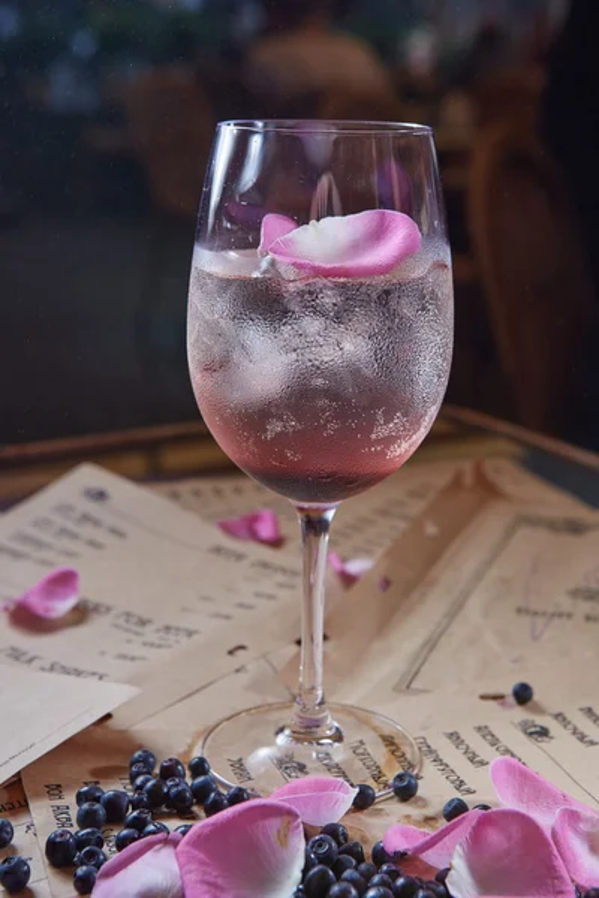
Not the length, the width: how wide is the wine glass (mm)?
A gripper closing on the wine glass needs an opening of about 82mm.
Compute the real length of the glass stem. (Unit: mm)
Tip to tip, the glass stem measures about 83mm.
Tell me the actual length of the wine glass. (Unit: mm)
The true length of the wine glass, not its pixel size, is 212mm.
Would you mind estimating how wide the pink drink is (mm)?
From the image, the width of the pink drink is estimated at 82mm.
Please tell me the depth of the glass stem as seen from the camera. (Unit: mm)
In camera coordinates, the glass stem has a depth of 689mm.
What's the distance from my viewpoint to the pink drink (mm)?
From the viewpoint of this photo, the pink drink is 614mm away.
What's the straight distance from the glass stem at (312, 629) over to the pink drink at (318, 371) (mm)?
The actual distance between the glass stem at (312, 629) and the pink drink at (318, 371) is close to 116mm.
